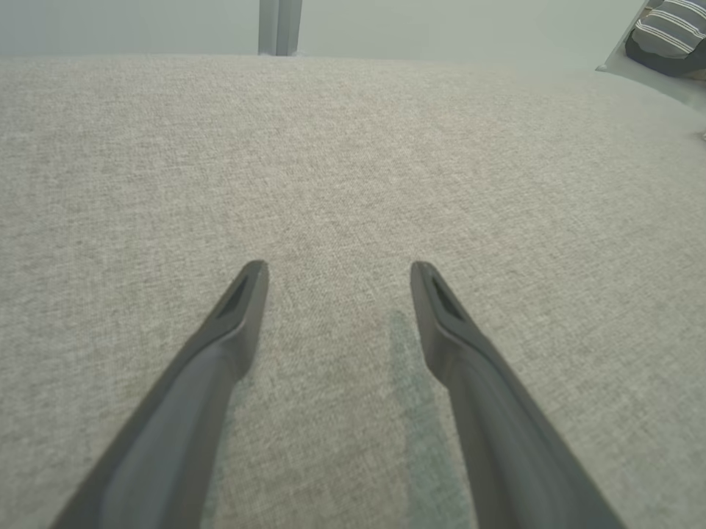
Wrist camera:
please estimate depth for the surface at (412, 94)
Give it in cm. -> ~22.7 centimeters
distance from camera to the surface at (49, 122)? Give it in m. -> ~0.135 meters
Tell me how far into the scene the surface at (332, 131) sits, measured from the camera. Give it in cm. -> ~17.4 centimeters
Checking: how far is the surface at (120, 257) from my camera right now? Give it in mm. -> ~102 millimeters
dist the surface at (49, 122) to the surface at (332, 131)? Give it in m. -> ~0.122 meters
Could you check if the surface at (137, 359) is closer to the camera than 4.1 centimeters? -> No
